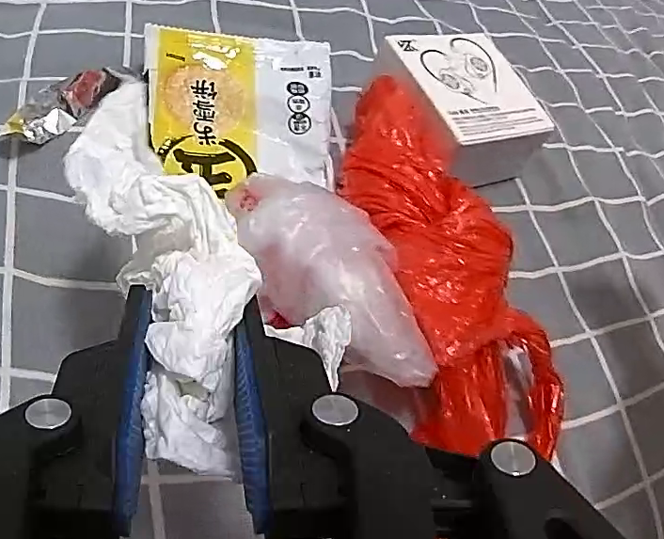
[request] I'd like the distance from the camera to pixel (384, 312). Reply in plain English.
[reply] Looks like 0.159m.
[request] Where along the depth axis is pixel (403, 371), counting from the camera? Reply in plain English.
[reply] It's 0.157m away.
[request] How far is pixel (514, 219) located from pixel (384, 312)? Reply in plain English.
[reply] roughly 0.149m
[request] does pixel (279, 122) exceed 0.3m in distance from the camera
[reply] Nope
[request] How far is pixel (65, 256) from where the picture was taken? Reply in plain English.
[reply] Maybe 0.196m.
